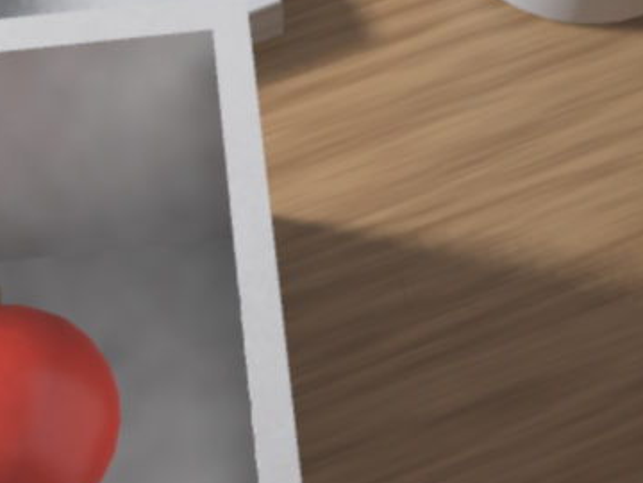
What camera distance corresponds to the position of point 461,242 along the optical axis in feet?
1.900

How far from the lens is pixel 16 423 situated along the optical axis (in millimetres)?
469

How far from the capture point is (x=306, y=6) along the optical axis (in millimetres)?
614

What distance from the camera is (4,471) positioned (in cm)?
47.0

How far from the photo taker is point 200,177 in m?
0.517

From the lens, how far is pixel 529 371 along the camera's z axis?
1.844 ft
